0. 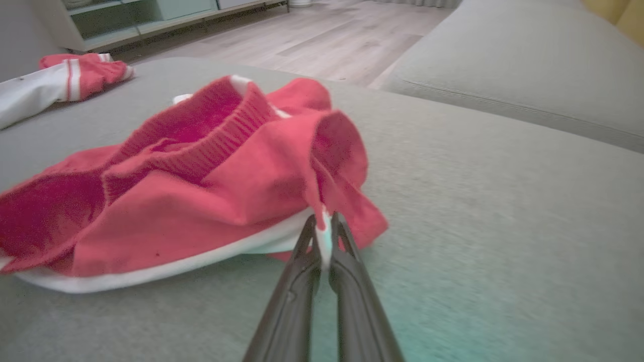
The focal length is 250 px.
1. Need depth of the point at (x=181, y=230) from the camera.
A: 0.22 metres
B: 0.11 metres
B
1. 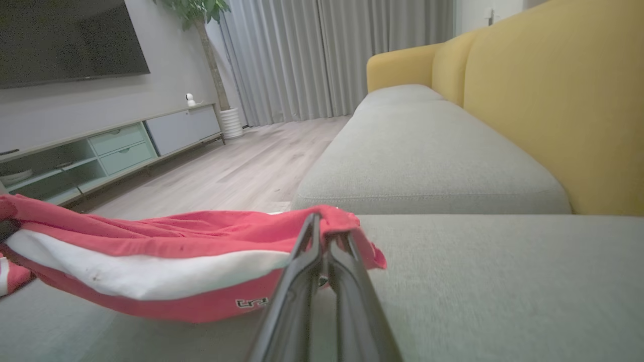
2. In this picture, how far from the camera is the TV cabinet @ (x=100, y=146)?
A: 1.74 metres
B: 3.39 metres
A
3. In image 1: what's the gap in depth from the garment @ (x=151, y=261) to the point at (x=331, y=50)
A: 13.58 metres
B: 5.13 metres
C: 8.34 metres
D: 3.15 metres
D
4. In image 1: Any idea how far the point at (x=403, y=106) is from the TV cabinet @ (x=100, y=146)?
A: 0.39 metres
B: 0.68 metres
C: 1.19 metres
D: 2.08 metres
D
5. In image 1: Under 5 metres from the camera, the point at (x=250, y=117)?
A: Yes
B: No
A
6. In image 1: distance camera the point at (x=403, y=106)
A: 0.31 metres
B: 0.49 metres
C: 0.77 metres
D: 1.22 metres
D
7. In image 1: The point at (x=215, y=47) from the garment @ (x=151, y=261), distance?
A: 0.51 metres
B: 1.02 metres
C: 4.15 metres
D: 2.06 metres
C
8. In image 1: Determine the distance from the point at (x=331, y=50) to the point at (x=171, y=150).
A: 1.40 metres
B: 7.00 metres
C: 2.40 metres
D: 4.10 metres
C
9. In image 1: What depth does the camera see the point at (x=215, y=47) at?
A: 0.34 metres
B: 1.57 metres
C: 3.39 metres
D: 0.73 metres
C
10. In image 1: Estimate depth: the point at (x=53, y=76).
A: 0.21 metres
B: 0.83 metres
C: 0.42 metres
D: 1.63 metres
D
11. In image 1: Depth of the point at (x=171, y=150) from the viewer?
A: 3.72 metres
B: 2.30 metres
B
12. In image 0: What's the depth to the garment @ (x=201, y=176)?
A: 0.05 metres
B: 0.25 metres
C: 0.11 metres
C
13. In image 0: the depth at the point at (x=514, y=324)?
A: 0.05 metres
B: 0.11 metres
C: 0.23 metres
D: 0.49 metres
B
